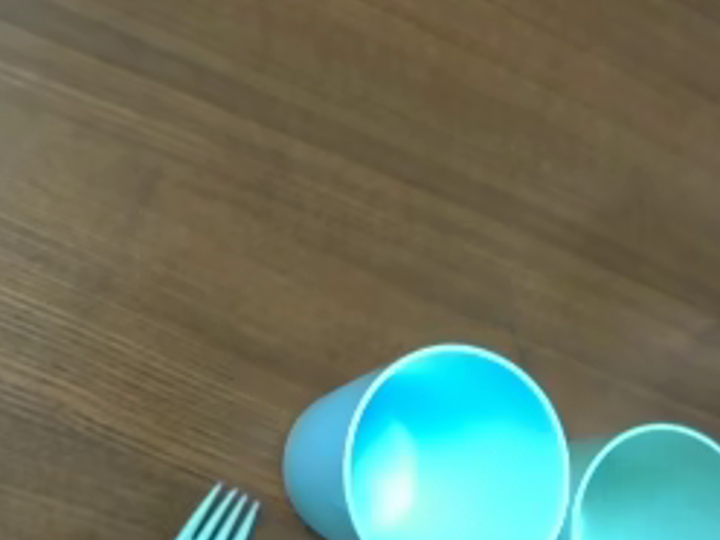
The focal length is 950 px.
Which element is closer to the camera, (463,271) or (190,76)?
(190,76)

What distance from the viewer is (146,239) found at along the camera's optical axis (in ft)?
1.12

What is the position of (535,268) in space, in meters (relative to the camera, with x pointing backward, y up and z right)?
(-0.410, 0.000, 0.072)

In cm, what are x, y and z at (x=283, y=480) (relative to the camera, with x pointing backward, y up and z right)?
(-34.7, -7.9, -2.9)

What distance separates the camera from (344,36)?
1.288 ft

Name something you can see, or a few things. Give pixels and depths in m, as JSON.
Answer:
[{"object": "blue cup", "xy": [460, 471], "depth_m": 0.340}]

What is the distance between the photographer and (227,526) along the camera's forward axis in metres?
0.33

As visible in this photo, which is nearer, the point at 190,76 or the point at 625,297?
the point at 190,76

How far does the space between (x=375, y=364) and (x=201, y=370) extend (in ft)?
0.23

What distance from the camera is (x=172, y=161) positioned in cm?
35.3

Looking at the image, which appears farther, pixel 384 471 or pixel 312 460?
pixel 384 471

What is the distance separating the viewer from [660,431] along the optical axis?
0.32 m

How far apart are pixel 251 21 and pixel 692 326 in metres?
0.23

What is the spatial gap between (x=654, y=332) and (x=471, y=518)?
5.89 inches

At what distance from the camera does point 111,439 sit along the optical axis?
32.4 cm

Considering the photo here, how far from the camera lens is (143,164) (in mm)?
348

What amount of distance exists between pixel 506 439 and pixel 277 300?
101 mm

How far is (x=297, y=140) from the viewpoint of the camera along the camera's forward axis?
1.232ft
